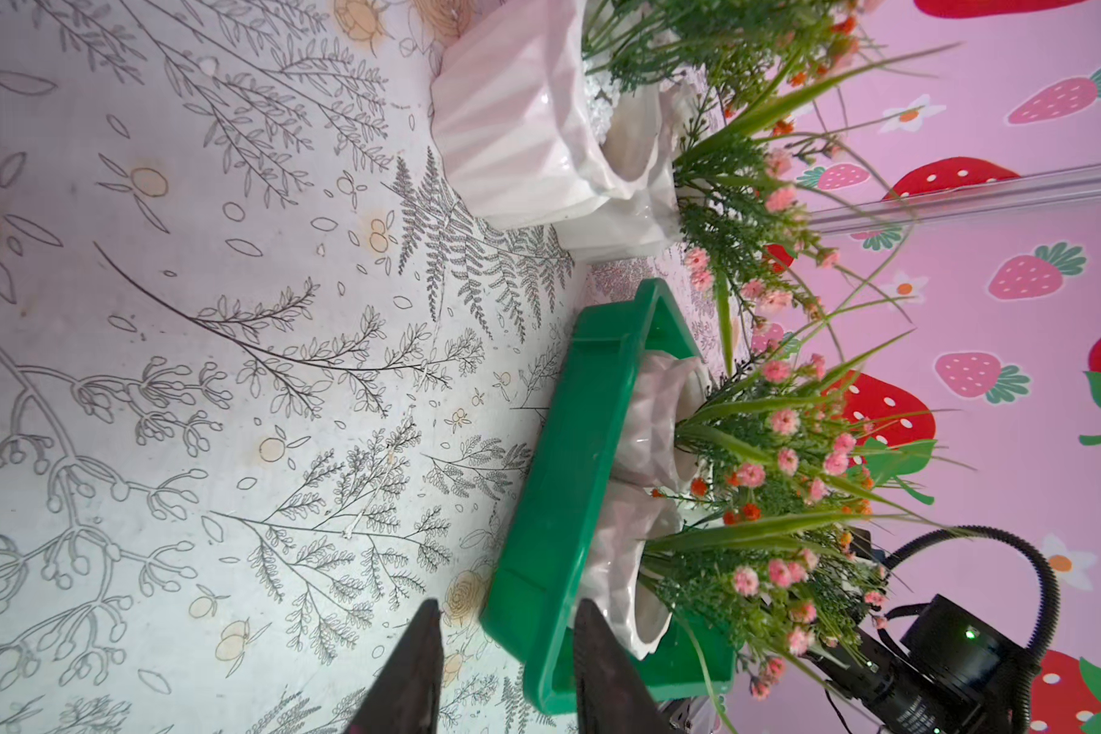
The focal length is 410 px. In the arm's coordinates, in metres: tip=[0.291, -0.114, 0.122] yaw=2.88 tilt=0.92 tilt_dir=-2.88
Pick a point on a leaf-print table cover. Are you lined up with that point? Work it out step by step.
Leaf-print table cover: pixel (252, 360)
Where the gripper would land if it went straight down: (309, 499)
Error right in the picture ≈ -0.019 m
Error up in the picture ≈ 0.054 m
Picture right, in the arm's axes = (cos(yaw), sin(yaw)) = (cos(2.88), sin(2.88)) = (-0.966, 0.259)
Picture up, in the arm's axes = (-sin(yaw), cos(yaw)) = (-0.259, -0.966)
Move = error right · picture right + error up · picture up = -0.019 · (-0.966, 0.259) + 0.054 · (-0.259, -0.966) = (0.004, -0.057) m
New position = tip + move = (0.291, -0.114) + (0.004, -0.057) = (0.295, -0.171) m
Length of the move = √(0.004² + (-0.057)²) = 0.057 m
Lined up (within 0.02 m)? 0.057 ≥ 0.02, so no
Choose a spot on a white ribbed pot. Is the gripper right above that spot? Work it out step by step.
White ribbed pot: pixel (672, 384)
Where the gripper would land if it went straight down: (309, 499)
Error right in the picture ≈ 0.191 m
Error up in the picture ≈ 0.037 m
Picture right, in the arm's axes = (cos(yaw), sin(yaw)) = (cos(2.88), sin(2.88)) = (-0.966, 0.259)
Picture up, in the arm's axes = (-sin(yaw), cos(yaw)) = (-0.259, -0.966)
Move = error right · picture right + error up · picture up = 0.191 · (-0.966, 0.259) + 0.037 · (-0.259, -0.966) = (-0.194, 0.014) m
New position = tip + move = (0.291, -0.114) + (-0.194, 0.014) = (0.097, -0.100) m
Length of the move = √((-0.194)² + 0.014²) = 0.195 m
Lined up (within 0.02 m)? 0.195 ≥ 0.02, so no
